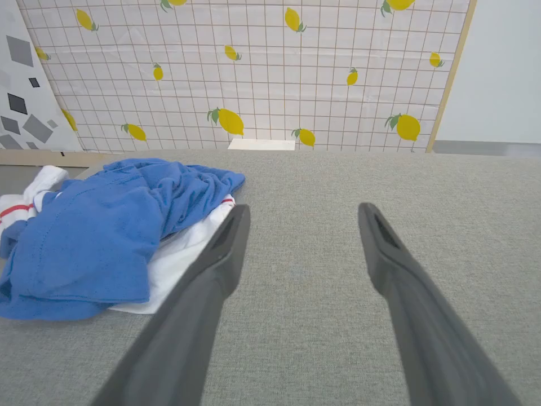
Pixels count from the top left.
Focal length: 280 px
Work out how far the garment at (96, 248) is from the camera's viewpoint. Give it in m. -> 0.202 m, roughly.
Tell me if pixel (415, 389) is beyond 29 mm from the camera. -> yes
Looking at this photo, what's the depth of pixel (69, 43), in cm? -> That's 81.8 cm.
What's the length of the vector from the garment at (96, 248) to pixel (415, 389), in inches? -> Roughly 8.3 in in a straight line.
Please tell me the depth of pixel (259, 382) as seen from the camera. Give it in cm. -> That's 17.7 cm.
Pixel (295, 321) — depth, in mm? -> 204 mm from the camera.
